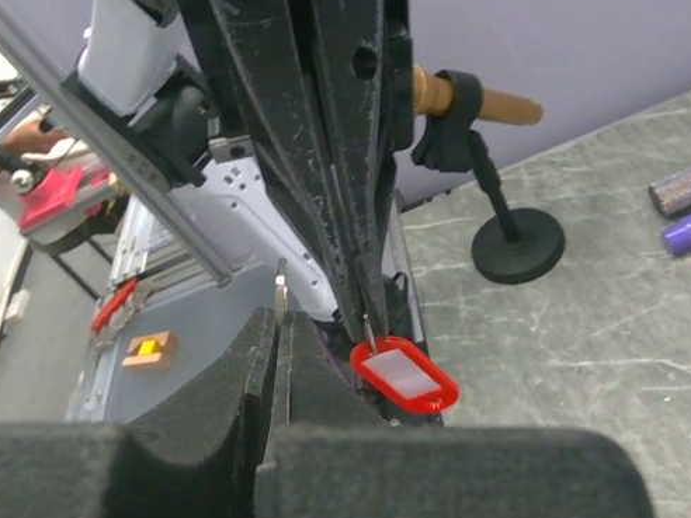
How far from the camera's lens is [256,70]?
0.567ft

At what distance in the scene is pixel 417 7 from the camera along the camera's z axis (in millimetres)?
723

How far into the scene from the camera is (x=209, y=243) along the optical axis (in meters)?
0.943

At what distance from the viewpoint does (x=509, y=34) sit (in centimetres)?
75.7

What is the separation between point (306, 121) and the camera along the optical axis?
0.178m

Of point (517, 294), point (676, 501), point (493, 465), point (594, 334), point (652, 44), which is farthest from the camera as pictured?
point (652, 44)

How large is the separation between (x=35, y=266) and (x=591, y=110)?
9.949 feet

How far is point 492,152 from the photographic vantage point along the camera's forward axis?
86.8 cm

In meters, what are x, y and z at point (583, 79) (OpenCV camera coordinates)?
(0.309, -0.235, 0.809)

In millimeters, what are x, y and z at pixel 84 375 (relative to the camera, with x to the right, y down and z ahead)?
(-429, 192, 978)

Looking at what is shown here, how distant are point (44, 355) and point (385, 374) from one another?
265.9cm

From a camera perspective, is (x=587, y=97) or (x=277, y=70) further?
(x=587, y=97)

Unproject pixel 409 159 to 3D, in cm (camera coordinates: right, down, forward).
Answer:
(9.1, -14.4, 88.7)

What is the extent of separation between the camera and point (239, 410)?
0.270 feet

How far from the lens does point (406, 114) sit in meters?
0.231

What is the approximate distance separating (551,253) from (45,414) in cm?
211.1

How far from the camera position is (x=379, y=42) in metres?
0.176

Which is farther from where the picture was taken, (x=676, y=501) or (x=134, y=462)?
(x=676, y=501)

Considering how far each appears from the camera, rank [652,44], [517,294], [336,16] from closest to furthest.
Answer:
[336,16] < [517,294] < [652,44]

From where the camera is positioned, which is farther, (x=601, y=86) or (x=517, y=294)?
(x=601, y=86)

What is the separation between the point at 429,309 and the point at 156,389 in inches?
16.40

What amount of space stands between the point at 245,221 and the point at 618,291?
15.82 inches

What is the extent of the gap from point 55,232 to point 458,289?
111.9 cm
